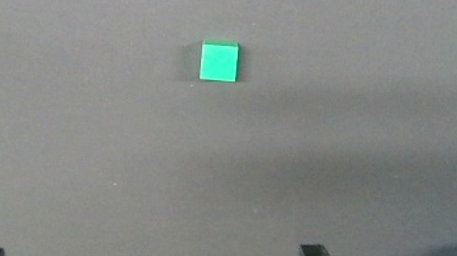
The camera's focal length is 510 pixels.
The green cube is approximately 0.036m in width.
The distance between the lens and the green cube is 0.504m.
